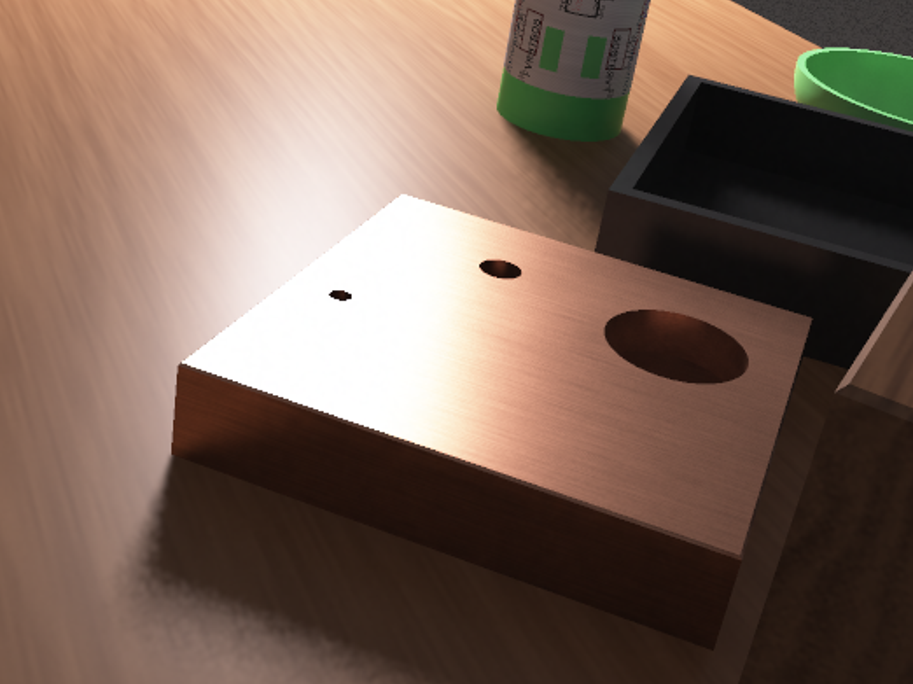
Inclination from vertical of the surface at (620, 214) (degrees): 0
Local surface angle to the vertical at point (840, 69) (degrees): 14
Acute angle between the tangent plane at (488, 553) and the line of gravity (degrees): 0
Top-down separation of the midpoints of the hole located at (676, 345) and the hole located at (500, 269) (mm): 43
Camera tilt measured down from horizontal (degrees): 28
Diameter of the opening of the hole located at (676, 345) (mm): 30
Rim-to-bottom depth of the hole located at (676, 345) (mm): 10
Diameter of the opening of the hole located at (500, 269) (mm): 9
